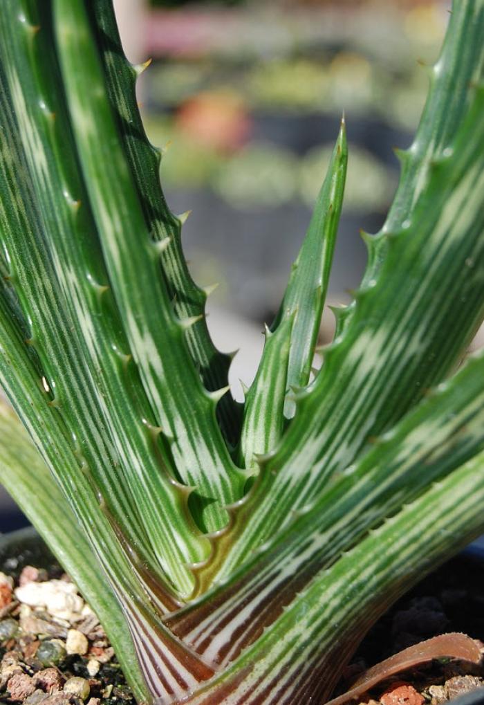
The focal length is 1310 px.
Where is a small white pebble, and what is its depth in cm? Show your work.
Pixel: (52, 598)
Edges: (16, 589), (83, 606)
Size in the image = sqrt((83 - 16)^2 + (606 - 589)^2) = 69 px
Real size ≈ 1.3 cm
Depth = focal length * real size / size in the image = 1310 * 1.3 / 69 = 24.7 cm
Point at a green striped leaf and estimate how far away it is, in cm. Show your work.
Pixel: (314, 271)
Edges: (287, 415), (343, 121)
Size in the image = sqrt((343 - 287)^2 + (415 - 121)^2) = 299 px
Real size ≈ 4.9 cm
Depth = focal length * real size / size in the image = 1310 * 4.9 / 299 = 21.5 cm
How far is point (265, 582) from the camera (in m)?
0.190
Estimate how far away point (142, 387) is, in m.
0.194
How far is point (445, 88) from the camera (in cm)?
19.1
